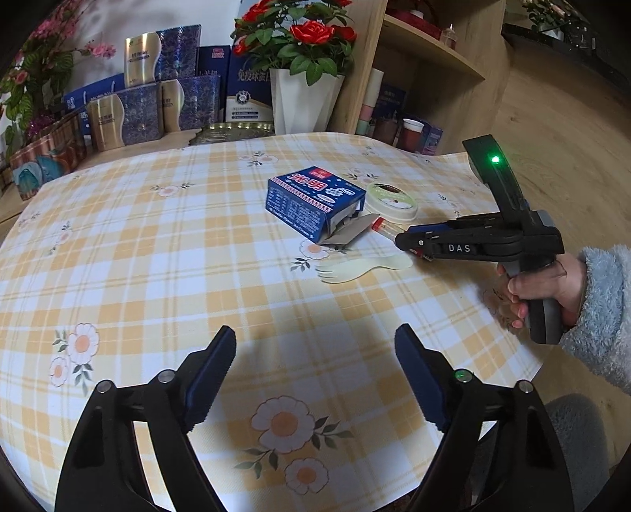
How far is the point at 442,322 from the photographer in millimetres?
206

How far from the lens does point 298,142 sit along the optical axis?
0.472m

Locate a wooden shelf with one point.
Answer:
(418, 63)

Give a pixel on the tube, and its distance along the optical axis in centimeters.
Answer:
(384,226), 29.2 centimeters

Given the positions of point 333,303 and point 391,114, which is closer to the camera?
point 333,303

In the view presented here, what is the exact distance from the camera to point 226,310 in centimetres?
17.9

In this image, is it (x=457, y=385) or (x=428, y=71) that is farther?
(x=428, y=71)

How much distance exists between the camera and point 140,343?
141 millimetres

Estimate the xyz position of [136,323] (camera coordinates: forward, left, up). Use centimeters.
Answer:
(15.0, 14.1, -4.9)

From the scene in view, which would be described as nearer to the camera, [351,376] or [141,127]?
[351,376]

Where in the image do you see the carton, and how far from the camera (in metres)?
[311, 201], 0.237 metres

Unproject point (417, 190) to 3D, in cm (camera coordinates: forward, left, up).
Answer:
(41.3, -19.4, 13.4)

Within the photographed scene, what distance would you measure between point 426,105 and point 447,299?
84.6 cm

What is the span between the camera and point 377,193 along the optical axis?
12.81 inches

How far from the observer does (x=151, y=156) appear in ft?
1.153

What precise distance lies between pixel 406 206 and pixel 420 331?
18.8 centimetres

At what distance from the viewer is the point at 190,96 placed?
19.21 inches

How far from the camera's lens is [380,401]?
147 mm

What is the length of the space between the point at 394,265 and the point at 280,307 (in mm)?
132

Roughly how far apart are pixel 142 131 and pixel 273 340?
664mm
